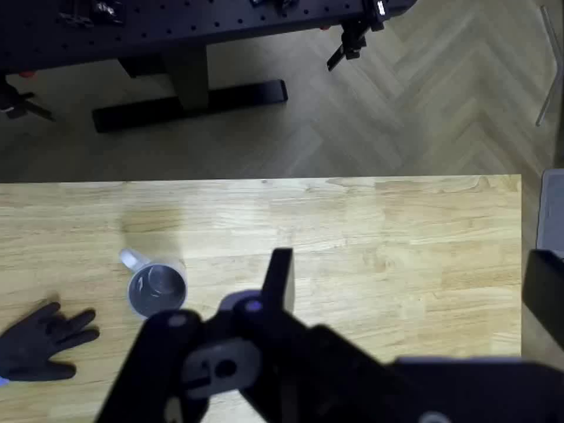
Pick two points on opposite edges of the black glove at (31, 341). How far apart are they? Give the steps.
True size ≈ 11.5 cm
Edge pixels: (18, 320), (57, 380)
Apparent size = √((57 − 18)² + (380 − 320)²) = 72 px
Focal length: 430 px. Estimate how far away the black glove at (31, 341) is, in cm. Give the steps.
Depth = focal length × true size ÷ apparent size = 430 × 11.5 ÷ 72 = 68.7 cm
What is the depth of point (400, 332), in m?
0.88
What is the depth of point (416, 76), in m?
1.61
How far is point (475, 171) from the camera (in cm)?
169.7
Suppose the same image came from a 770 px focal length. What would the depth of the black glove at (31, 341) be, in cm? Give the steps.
Depth = focal length × true size ÷ apparent size = 770 × 11.5 ÷ 72 = 123.0 cm
